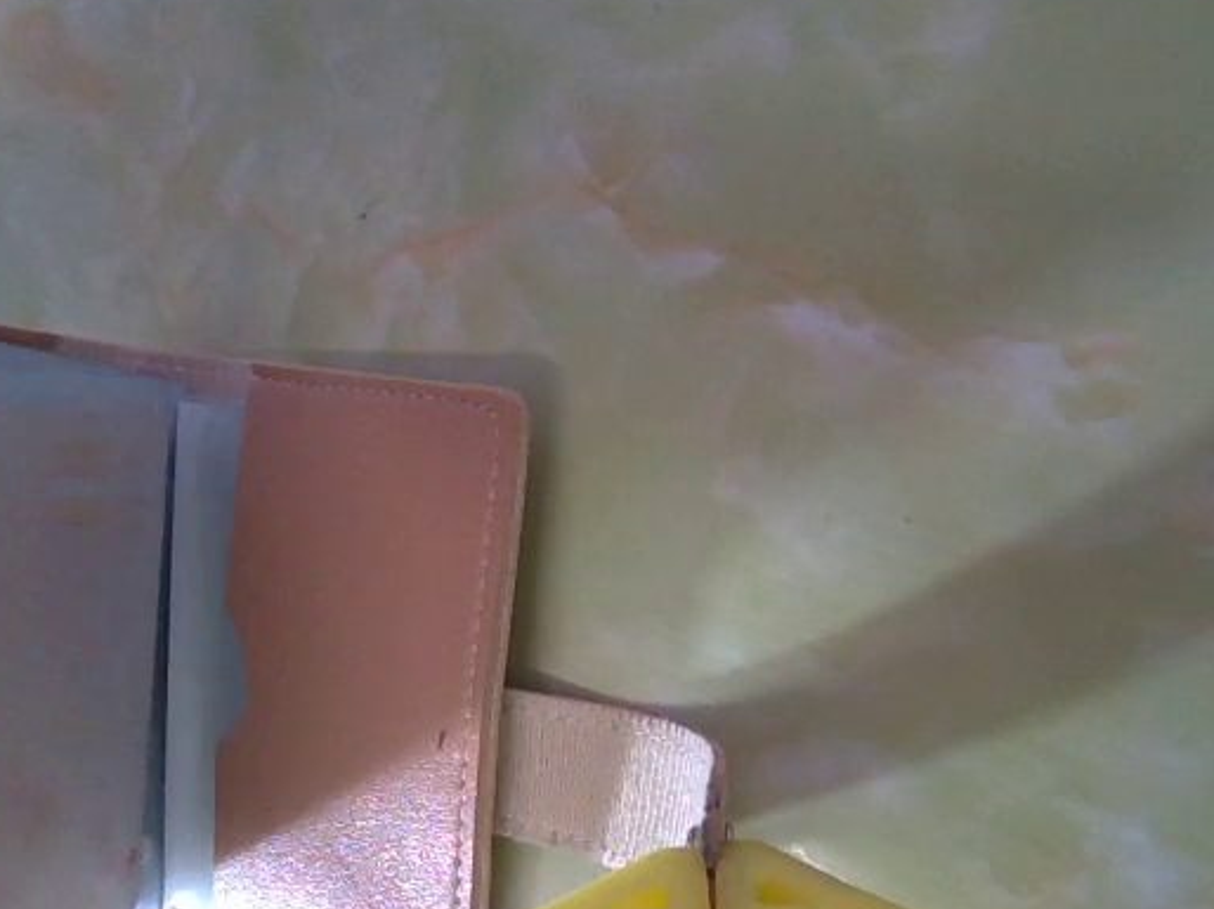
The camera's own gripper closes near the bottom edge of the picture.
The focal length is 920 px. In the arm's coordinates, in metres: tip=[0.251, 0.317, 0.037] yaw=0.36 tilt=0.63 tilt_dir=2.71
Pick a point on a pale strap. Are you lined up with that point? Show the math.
Pale strap: pixel (605, 780)
Where the gripper would land if it went straight down: (796, 824)
Error right in the image ≈ -0.028 m
Error up in the image ≈ 0.003 m
Image right, in the arm's axes = (cos(yaw), sin(yaw)) = (cos(0.36), sin(0.36)) = (0.936, 0.352)
Image up, in the arm's axes = (-sin(yaw), cos(yaw)) = (-0.352, 0.936)
Move = error right × image right + error up × image up = -0.028 × (0.936, 0.352) + 0.003 × (-0.352, 0.936) = (-0.027, -0.007) m
Target = tip + move = (0.251, 0.317) + (-0.027, -0.007) = (0.224, 0.310) m
Length of the move = √((-0.027)² + (-0.007)²) = 0.028 m
Lined up (within 0.02 m)? 0.028 ≥ 0.02, so no
